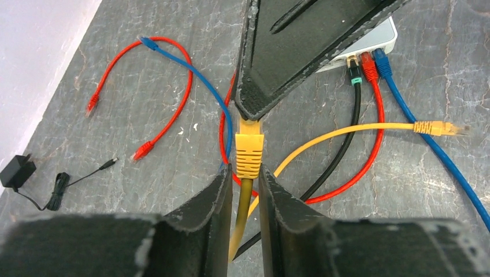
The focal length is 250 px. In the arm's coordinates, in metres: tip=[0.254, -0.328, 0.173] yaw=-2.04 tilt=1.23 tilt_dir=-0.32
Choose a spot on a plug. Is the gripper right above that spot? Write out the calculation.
Plug: pixel (249, 150)
Where the gripper would land: (297, 195)
Offset right in the image ≈ 0.014 m, after correcting for the viewing angle (in raw pixels, the point is left of the landing spot)
Offset up in the image ≈ 0.003 m
Image right, in the arm's axes = (cos(yaw), sin(yaw)) = (cos(-2.04), sin(-2.04)) = (-0.452, -0.892)
Image up, in the arm's axes = (-sin(yaw), cos(yaw)) = (0.892, -0.452)
Move = offset right × image right + offset up × image up = 0.014 × (-0.452, -0.892) + 0.003 × (0.892, -0.452) = (-0.004, -0.014) m
Goal = tip + move = (0.254, -0.328) + (-0.004, -0.014) = (0.250, -0.342) m
Distance to move = √((-0.004)² + (-0.014)²) = 0.015 m
Lined up (within 0.02 m)? 0.015 < 0.02, so yes
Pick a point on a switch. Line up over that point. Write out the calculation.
Switch: pixel (381, 41)
Where the gripper would land: (297, 195)
Offset right in the image ≈ 0.110 m
Offset up in the image ≈ 0.165 m
Image right, in the arm's axes = (cos(yaw), sin(yaw)) = (cos(-2.04), sin(-2.04)) = (-0.452, -0.892)
Image up, in the arm's axes = (-sin(yaw), cos(yaw)) = (0.892, -0.452)
Move = offset right × image right + offset up × image up = 0.110 × (-0.452, -0.892) + 0.165 × (0.892, -0.452) = (0.097, -0.173) m
Goal = tip + move = (0.254, -0.328) + (0.097, -0.173) = (0.351, -0.501) m
Distance to move = √(0.097² + (-0.173)²) = 0.198 m
Lined up to begin with (within 0.02 m)? 0.198 ≥ 0.02, so no
